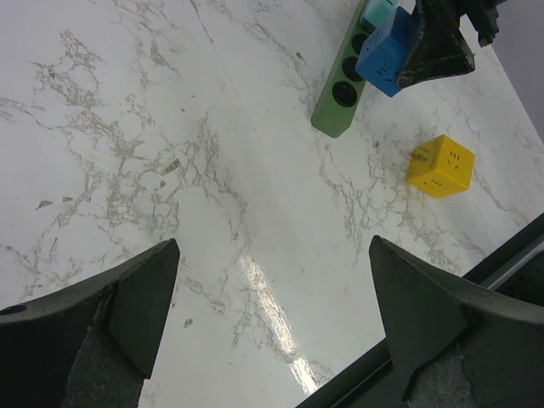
1. If you guide a person facing the camera toward the teal plug by clock directions, with 12 straight ahead, is it closer to 9 o'clock or 3 o'clock?
9 o'clock.
2. Which of the green power strip or the blue plug cube at (386,50) leaves more empty space between itself and the top of the image?
The green power strip.
